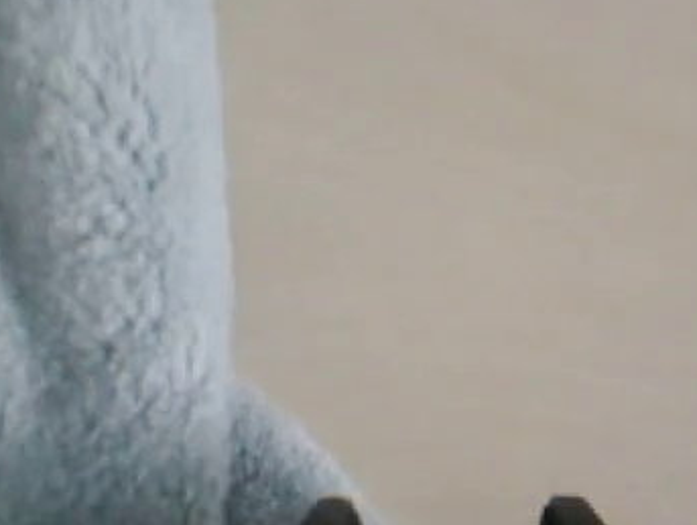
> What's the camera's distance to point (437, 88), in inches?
6.4 inches.
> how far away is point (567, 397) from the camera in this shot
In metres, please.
0.150 metres.
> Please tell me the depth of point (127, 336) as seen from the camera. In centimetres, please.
Roughly 13.6 centimetres from the viewpoint.
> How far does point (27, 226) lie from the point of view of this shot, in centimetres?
Close to 13.9 centimetres.
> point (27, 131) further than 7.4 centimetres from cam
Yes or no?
yes
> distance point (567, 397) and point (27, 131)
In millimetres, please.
They're about 85 millimetres apart.
